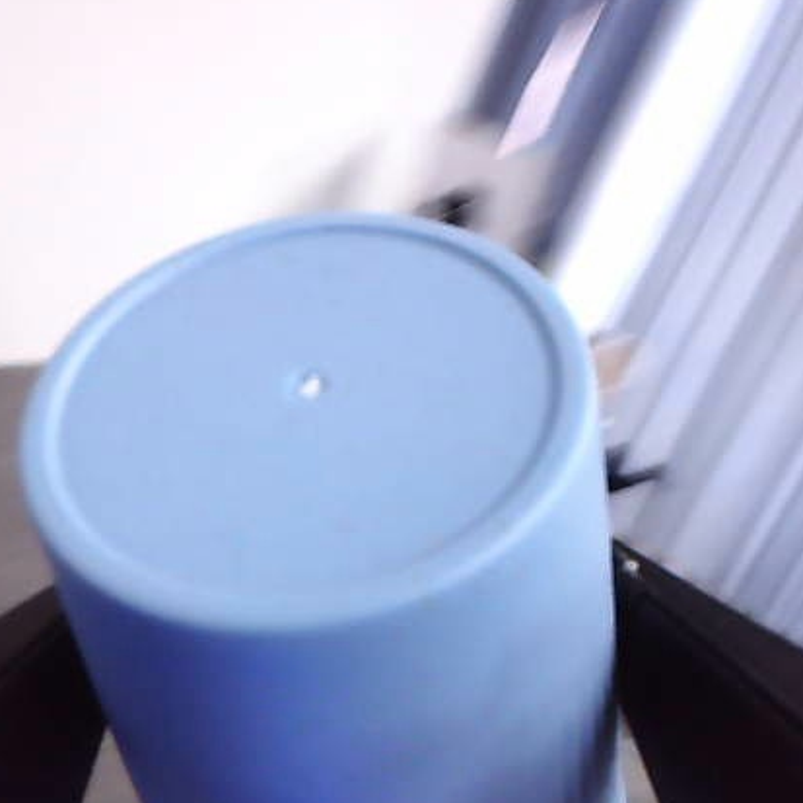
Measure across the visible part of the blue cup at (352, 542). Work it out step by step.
Physical size: about 5.4 cm
Endpoints: (48, 557), (610, 530)
Size in the image = sqrt((610 - 48)^2 + (557 - 530)^2) = 563 px
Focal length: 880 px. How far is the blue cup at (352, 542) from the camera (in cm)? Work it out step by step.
Distance from the camera = focal length * physical size / size in the image = 880 * 5.4 / 563 = 8.4 cm
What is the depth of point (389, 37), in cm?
109.0
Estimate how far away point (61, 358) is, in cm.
9.1
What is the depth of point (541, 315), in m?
0.09
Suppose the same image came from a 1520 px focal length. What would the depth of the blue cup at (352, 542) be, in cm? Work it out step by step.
Distance from the camera = focal length * physical size / size in the image = 1520 * 5.4 / 563 = 14.6 cm
